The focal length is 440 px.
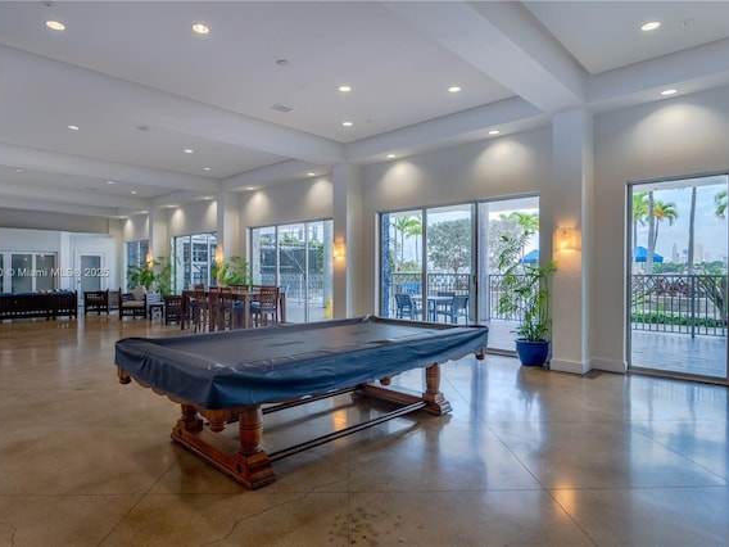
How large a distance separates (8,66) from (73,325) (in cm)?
788

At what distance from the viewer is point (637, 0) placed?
3908 millimetres

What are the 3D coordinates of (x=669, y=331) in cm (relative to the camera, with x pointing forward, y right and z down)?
(600, 407, 78)

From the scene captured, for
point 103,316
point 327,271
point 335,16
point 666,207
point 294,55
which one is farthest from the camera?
point 103,316

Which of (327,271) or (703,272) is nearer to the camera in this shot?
(703,272)

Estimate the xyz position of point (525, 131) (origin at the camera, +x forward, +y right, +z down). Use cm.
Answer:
(658, 237, -209)

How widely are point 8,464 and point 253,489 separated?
181 cm

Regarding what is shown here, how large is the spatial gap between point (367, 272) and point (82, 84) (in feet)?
17.5

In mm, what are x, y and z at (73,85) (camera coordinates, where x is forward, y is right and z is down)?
(4940, -3295, -2129)

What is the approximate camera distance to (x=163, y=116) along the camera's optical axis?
228 inches

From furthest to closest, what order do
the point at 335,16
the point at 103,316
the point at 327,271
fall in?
the point at 103,316
the point at 327,271
the point at 335,16

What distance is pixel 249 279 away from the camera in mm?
11145

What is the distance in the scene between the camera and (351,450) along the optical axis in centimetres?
332

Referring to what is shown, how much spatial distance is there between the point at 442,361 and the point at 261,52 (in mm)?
3635

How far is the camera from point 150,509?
8.11 feet

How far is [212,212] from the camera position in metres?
12.2

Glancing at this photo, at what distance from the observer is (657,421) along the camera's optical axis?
3.94m

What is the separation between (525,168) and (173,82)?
496cm

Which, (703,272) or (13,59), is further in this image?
(703,272)

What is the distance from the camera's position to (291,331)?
419cm

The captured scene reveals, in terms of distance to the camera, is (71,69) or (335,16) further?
(71,69)

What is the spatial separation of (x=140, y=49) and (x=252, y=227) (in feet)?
22.9

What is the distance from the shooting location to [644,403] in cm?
445
